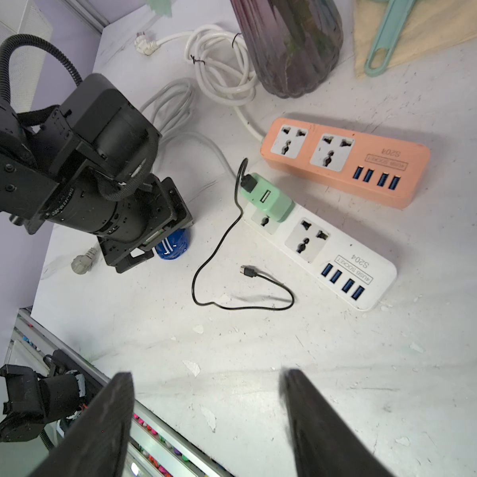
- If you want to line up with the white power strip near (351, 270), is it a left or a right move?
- Right.
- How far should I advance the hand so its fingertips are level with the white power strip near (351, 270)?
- Approx. 5.8 inches.
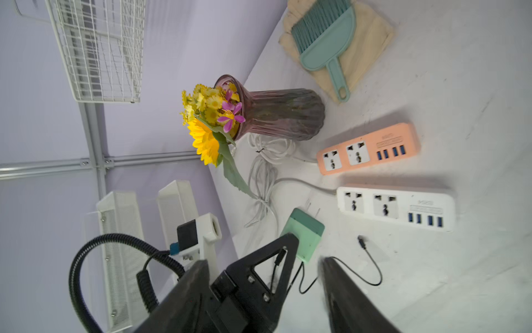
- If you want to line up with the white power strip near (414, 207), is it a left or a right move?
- Right.
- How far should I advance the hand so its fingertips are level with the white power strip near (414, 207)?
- Approx. 6.0 inches.
